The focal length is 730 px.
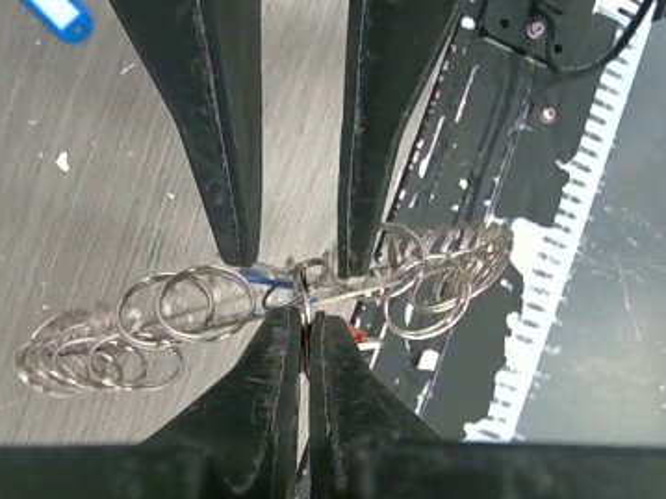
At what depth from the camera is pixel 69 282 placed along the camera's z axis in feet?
1.349

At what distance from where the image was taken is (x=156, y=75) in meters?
0.111

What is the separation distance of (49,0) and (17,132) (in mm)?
76

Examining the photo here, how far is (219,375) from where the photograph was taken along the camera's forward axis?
43.5cm

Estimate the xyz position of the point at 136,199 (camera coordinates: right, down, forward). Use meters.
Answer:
(-0.114, -0.029, 0.419)

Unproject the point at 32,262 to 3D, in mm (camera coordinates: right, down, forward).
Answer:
(-170, 7, 406)

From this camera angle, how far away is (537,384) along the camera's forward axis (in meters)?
0.485

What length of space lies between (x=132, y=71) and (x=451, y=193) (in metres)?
0.209

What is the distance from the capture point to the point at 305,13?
438mm

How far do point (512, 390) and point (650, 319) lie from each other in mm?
111

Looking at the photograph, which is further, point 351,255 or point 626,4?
point 626,4

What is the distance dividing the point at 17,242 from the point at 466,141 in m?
0.278

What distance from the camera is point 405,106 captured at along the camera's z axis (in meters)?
0.113

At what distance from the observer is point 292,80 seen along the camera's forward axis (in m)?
0.438

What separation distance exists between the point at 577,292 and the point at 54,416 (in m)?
0.339

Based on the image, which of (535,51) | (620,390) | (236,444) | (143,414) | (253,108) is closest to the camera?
(236,444)

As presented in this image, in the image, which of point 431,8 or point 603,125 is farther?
point 603,125

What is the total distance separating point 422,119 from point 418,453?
438 mm

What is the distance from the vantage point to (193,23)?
104 millimetres

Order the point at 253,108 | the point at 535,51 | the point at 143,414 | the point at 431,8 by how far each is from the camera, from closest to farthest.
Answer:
the point at 431,8 → the point at 253,108 → the point at 143,414 → the point at 535,51

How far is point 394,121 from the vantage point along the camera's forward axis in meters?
0.116

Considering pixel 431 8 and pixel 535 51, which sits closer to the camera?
pixel 431 8

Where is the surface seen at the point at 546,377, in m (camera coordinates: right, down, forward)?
(0.141, 0.085, 0.487)
